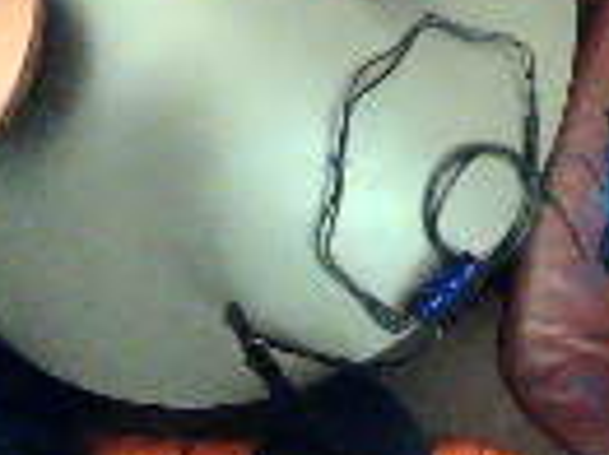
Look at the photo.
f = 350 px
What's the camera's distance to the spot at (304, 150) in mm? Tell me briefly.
The depth is 305 mm.
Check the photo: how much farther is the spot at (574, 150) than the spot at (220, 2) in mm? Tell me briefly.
Around 114 mm deeper.
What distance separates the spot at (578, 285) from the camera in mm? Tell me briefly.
384 mm from the camera.
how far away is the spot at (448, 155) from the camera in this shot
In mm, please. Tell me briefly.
I'd say 340 mm.
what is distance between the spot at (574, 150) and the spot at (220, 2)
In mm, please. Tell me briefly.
Looks like 457 mm.
